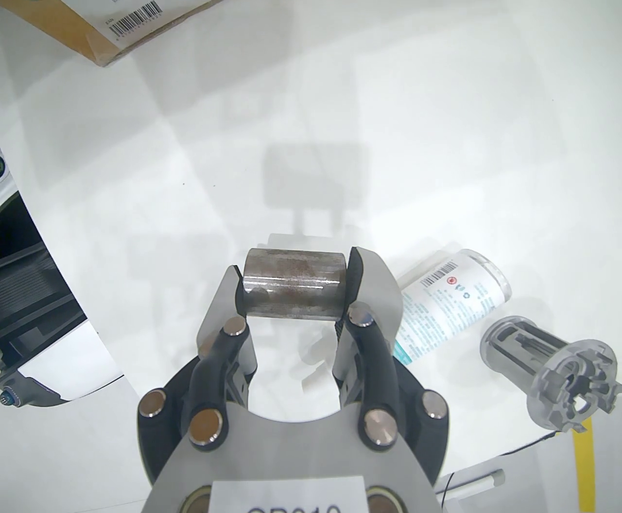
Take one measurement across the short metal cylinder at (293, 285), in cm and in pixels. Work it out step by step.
Real size ~ 3.3 cm
Opposite edges: (292, 318), (296, 250)
Size in the image = sqrt((296 - 292)**2 + (318 - 250)**2) = 68 px
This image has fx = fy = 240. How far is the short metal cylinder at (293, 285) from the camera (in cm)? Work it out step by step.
Distance = focal length * real size / size in the image = 240 * 3.3 / 68 = 11.6 cm
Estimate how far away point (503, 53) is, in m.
0.129
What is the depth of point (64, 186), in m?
0.168
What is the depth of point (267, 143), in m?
0.153
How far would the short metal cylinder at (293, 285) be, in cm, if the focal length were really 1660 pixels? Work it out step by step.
Distance = focal length * real size / size in the image = 1660 * 3.3 / 68 = 80.6 cm
